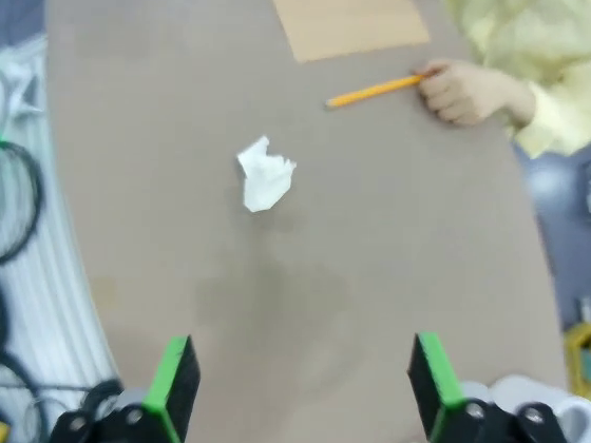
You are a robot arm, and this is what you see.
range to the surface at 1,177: 53.4 cm
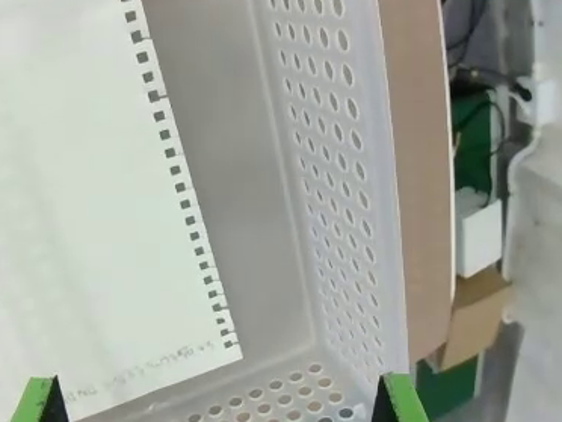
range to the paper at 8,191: 20.6 cm
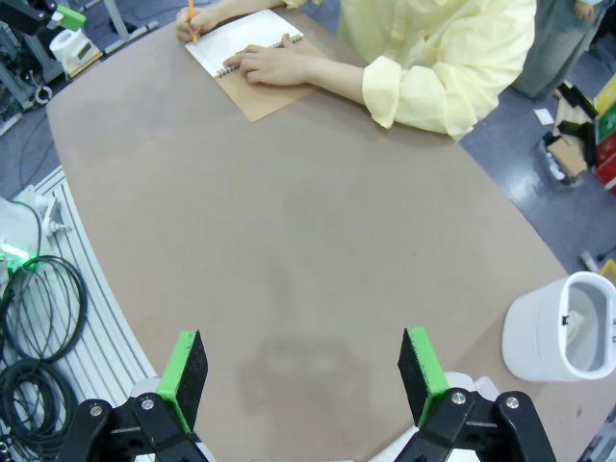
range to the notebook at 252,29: 64.1 cm
